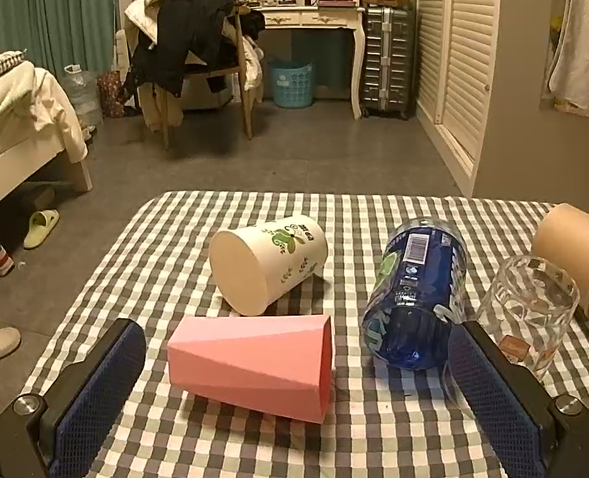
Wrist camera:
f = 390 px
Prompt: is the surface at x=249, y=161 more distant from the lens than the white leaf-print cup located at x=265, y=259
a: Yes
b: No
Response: a

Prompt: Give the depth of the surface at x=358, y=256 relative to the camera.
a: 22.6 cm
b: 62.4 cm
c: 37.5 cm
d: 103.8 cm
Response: c

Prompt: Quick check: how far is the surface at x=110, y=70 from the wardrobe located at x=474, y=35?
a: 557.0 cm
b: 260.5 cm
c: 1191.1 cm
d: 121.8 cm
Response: b

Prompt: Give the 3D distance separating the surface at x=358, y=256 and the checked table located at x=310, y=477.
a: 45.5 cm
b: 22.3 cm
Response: b

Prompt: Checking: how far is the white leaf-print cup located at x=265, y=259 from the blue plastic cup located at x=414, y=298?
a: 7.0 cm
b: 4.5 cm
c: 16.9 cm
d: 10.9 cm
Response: d

